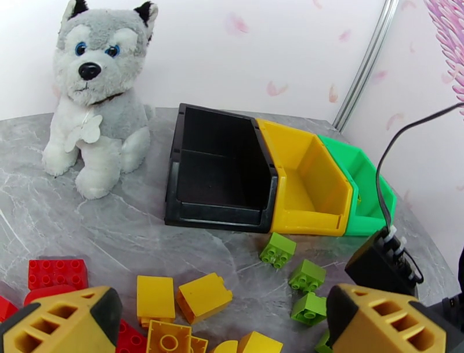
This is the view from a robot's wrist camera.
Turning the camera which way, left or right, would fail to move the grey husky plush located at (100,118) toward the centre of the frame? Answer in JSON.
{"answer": "right"}

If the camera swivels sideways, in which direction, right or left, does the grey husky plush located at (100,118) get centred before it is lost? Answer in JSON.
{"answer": "left"}

